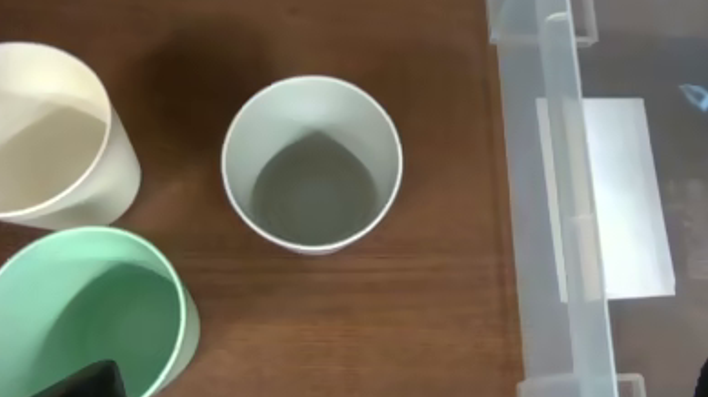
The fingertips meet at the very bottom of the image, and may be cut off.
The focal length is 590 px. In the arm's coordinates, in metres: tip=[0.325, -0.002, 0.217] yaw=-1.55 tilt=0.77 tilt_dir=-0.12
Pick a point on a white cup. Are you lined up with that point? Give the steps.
White cup: at (13, 142)
Going straight down, the gripper lands at: (357, 374)
Gap right in the picture: about -0.175 m
Gap up in the picture: about 0.107 m
Picture right, in the arm's axes = (cos(yaw), sin(yaw)) = (cos(-1.55), sin(-1.55)) = (0.021, -1.000)
Picture up, in the arm's axes = (-sin(yaw), cos(yaw)) = (1.000, 0.021)
Move = gap right * picture right + gap up * picture up = -0.175 * (0.021, -1.000) + 0.107 * (1.000, 0.021) = (0.103, 0.177) m
Goal = tip + move = (0.325, -0.002) + (0.103, 0.177) = (0.428, 0.175) m
Length of the move = sqrt(0.103^2 + 0.177^2) = 0.205 m
Lined up (within 0.02 m)? 0.205 >= 0.02, so no
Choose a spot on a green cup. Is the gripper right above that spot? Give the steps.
Green cup: at (82, 305)
Going straight down, the gripper lands at: (357, 374)
Gap right in the picture: about -0.135 m
Gap up in the picture: about 0.031 m
Picture right, in the arm's axes = (cos(yaw), sin(yaw)) = (cos(-1.55), sin(-1.55)) = (0.021, -1.000)
Picture up, in the arm's axes = (-sin(yaw), cos(yaw)) = (1.000, 0.021)
Move = gap right * picture right + gap up * picture up = -0.135 * (0.021, -1.000) + 0.031 * (1.000, 0.021) = (0.028, 0.136) m
Goal = tip + move = (0.325, -0.002) + (0.028, 0.136) = (0.353, 0.134) m
Length of the move = sqrt(0.028^2 + 0.136^2) = 0.139 m
Lined up (within 0.02 m)? 0.139 >= 0.02, so no
